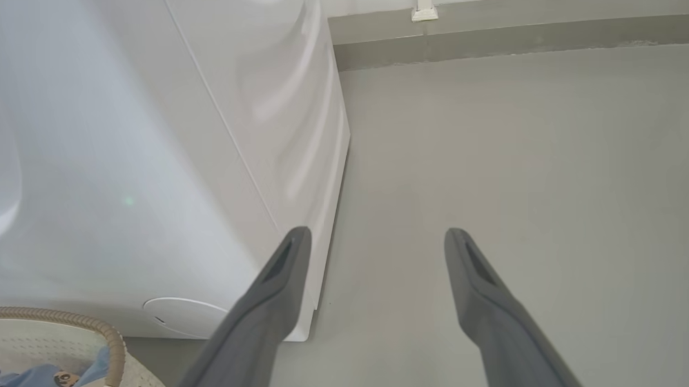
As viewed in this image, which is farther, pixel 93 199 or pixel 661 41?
pixel 661 41

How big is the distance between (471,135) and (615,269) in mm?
312

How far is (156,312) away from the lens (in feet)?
1.179

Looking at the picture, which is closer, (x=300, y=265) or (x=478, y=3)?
(x=300, y=265)

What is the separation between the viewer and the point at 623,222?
421 millimetres

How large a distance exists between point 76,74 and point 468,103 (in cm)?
65.2

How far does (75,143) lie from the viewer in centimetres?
19.4

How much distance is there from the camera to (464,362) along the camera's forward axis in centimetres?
34.9

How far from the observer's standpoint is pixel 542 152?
1.768 ft

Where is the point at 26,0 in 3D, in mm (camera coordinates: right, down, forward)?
(-132, -80, 137)

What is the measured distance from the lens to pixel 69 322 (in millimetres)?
330

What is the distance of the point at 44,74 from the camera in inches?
6.40

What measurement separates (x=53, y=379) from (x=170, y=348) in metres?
0.111

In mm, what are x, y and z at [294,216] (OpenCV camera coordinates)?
(-51, 24, 348)

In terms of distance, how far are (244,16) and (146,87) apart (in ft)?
0.400

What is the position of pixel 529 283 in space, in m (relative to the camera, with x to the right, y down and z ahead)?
(0.221, 0.109, 0.394)

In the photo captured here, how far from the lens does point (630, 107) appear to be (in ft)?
1.875

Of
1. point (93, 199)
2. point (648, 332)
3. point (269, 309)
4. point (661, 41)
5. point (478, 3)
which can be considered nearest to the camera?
point (269, 309)

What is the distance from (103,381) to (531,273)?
1.482 ft

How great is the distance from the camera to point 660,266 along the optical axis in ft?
1.218

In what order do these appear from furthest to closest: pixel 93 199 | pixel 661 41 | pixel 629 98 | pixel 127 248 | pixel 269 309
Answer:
pixel 661 41 → pixel 629 98 → pixel 127 248 → pixel 93 199 → pixel 269 309

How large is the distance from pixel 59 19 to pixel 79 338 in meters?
0.331

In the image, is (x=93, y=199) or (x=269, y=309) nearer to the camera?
(x=269, y=309)
